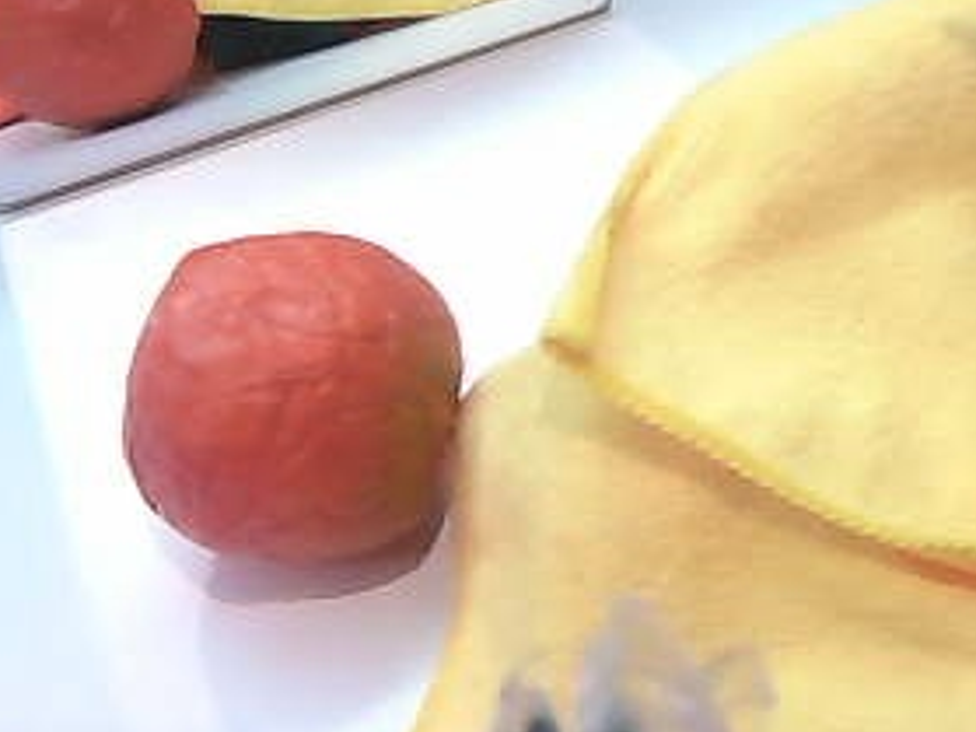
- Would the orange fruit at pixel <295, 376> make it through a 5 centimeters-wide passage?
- No.
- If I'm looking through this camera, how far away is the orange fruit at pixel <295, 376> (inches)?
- 12.4 inches.
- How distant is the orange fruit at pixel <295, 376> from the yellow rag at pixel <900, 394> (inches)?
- 4.7 inches.
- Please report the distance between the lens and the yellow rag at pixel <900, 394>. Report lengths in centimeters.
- 31.2 centimeters.
